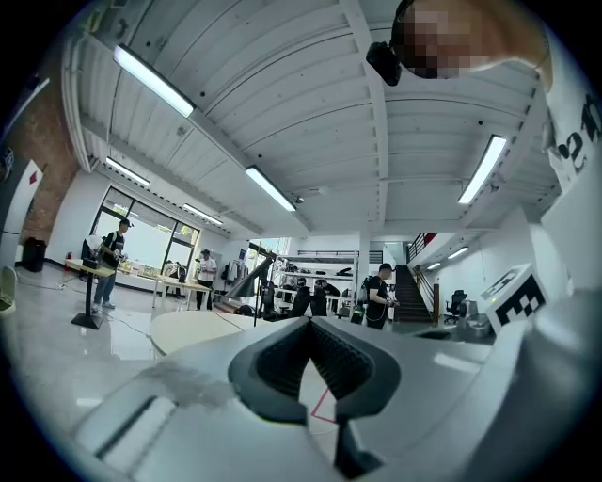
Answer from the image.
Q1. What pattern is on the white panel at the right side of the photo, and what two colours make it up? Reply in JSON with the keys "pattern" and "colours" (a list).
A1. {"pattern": "checkered", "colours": ["black", "white"]}

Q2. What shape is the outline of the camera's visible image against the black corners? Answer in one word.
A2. Circular

Q3. Which is closer to where the photo was taken from, the spot at pixel (245, 211) or the table seen at (183, 329)? Answer in a sentence.
A3. For the spot at pixel (245, 211) versus the table seen at (183, 329), closer to the camera is the table seen at (183, 329).

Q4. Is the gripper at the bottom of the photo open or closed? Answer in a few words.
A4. Open, with a gap between the jaws

